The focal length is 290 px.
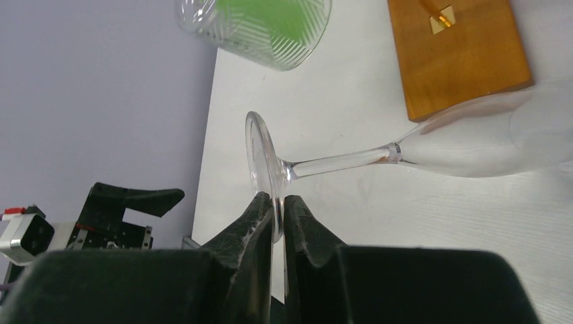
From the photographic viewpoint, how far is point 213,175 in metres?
0.790

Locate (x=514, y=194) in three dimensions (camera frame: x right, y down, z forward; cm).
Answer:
(22.9, 3.4, 28.6)

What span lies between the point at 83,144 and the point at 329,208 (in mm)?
621

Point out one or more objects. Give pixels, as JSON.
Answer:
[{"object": "stem", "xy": [338, 163]}]

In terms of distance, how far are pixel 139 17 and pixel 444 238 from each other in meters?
0.862

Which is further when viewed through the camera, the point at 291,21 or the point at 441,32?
the point at 441,32

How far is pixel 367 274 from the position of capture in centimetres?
3.2

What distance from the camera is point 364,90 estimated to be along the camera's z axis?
0.440 metres

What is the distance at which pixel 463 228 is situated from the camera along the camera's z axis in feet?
1.040

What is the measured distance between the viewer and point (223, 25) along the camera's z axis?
15.4cm

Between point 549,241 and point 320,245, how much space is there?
0.301 meters

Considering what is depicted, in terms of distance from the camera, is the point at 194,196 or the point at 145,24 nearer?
the point at 145,24

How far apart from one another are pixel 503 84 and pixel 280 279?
0.448 meters

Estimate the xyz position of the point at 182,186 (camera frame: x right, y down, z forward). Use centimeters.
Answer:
(-30.5, 7.8, 87.7)

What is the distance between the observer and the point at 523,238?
278mm

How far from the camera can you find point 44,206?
66.1 centimetres

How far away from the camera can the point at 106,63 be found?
72.8 centimetres

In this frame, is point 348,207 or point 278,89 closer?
point 348,207
